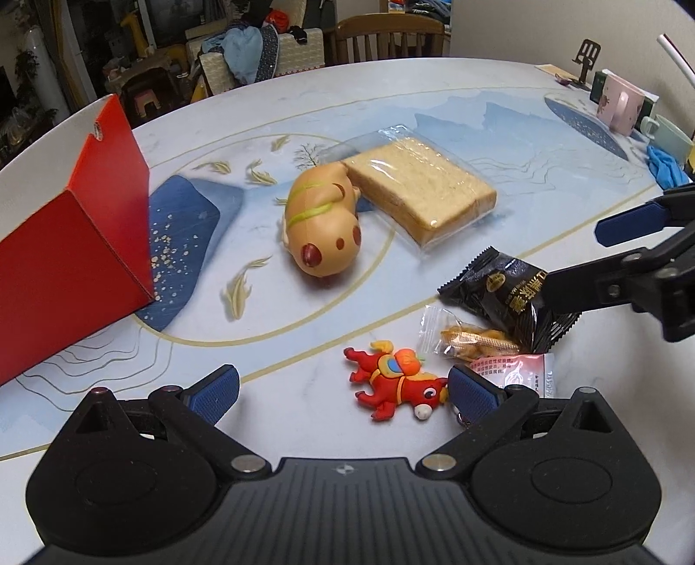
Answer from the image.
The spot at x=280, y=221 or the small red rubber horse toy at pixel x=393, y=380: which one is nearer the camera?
The small red rubber horse toy at pixel x=393, y=380.
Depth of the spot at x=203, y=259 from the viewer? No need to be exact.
9 inches.
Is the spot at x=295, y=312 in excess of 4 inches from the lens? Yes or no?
Yes.
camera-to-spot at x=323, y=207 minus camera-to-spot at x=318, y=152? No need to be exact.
-4 inches.
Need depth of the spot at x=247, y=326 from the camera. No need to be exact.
7 inches.
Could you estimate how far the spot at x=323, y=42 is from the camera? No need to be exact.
58 inches.
